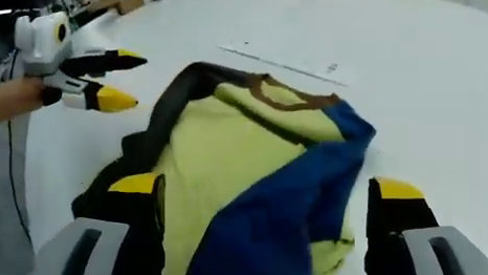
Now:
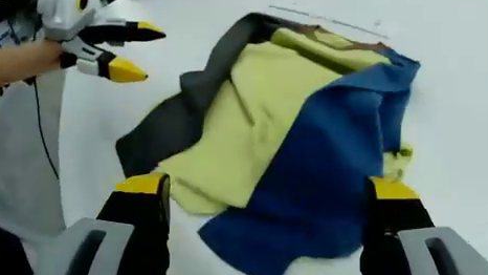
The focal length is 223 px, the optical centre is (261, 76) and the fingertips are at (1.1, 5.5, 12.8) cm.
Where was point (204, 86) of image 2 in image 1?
[144, 152]
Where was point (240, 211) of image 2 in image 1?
out of view
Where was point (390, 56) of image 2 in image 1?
[339, 118]
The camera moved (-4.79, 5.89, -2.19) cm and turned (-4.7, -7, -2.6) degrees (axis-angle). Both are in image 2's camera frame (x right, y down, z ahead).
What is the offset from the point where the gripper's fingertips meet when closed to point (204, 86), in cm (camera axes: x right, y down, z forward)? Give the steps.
Same point in image 1: (144, 152)
Lens distortion: too large to triangulate
Estimated depth ≈ 28.6 cm
Right of the camera ≈ -7.5 cm
Down from the camera ≈ 1.4 cm
From the fingertips = (right, down, depth) − fingertips = (-7.5, 1.4, 28.6) − (1.1, 5.5, 12.8) = (-8.6, -4.1, 15.8) cm
If I closed now, would that point be between the fingertips? no
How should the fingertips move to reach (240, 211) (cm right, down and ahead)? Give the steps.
Same point in image 1: out of view, so can't triangulate
Estimated depth ≈ 16.7 cm
Right of the camera ≈ -1.9 cm
Down from the camera ≈ 11.7 cm
From the fingertips = (right, down, depth) − fingertips = (-1.9, 11.7, 16.7) − (1.1, 5.5, 12.8) = (-3.0, 6.2, 3.9) cm
If I closed now, would that point be between the fingertips? no
